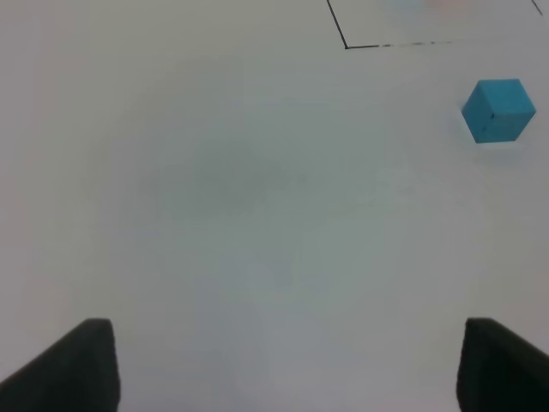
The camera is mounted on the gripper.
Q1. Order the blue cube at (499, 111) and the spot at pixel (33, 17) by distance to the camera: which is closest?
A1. the blue cube at (499, 111)

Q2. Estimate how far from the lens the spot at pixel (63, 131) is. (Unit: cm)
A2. 40.5 centimetres

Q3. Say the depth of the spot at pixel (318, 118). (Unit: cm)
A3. 43.4 centimetres

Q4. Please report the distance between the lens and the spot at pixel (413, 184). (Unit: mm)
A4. 401 millimetres

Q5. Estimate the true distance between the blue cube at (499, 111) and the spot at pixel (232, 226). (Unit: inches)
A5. 8.7 inches

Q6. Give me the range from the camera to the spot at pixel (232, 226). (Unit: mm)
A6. 367 millimetres

